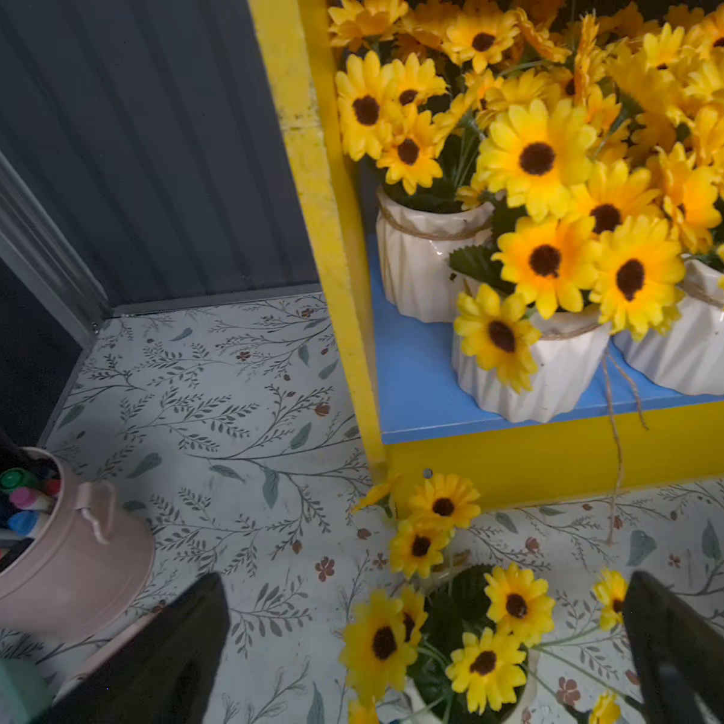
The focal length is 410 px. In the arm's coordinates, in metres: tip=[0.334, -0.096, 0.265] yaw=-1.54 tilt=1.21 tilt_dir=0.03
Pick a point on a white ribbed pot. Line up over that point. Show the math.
White ribbed pot: pixel (417, 237)
Where the gripper would land: (427, 686)
Offset right in the picture ≈ -0.003 m
Offset up in the picture ≈ 0.198 m
Picture right, in the arm's axes = (cos(yaw), sin(yaw)) = (cos(-1.54), sin(-1.54)) = (0.031, -1.000)
Picture up, in the arm's axes = (-sin(yaw), cos(yaw)) = (1.000, 0.031)
Move = offset right × picture right + offset up × picture up = -0.003 × (0.031, -1.000) + 0.198 × (1.000, 0.031) = (0.198, 0.009) m
New position = tip + move = (0.334, -0.096) + (0.198, 0.009) = (0.532, -0.087) m
Length of the move = √(0.198² + 0.009²) = 0.198 m
Already lined up (within 0.02 m)? 0.198 ≥ 0.02, so no
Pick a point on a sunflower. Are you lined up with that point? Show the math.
Sunflower: pixel (485, 672)
Where the gripper would land: (427, 686)
Offset right in the picture ≈ 0.029 m
Offset up in the picture ≈ 0.002 m
Picture right, in the arm's axes = (cos(yaw), sin(yaw)) = (cos(-1.54), sin(-1.54)) = (0.031, -1.000)
Picture up, in the arm's axes = (-sin(yaw), cos(yaw)) = (1.000, 0.031)
Move = offset right × picture right + offset up × picture up = 0.029 × (0.031, -1.000) + 0.002 × (1.000, 0.031) = (0.003, -0.029) m
New position = tip + move = (0.334, -0.096) + (0.003, -0.029) = (0.337, -0.125) m
Length of the move = √(0.003² + (-0.029)²) = 0.029 m
Lined up (within 0.02 m)? 0.029 ≥ 0.02, so no
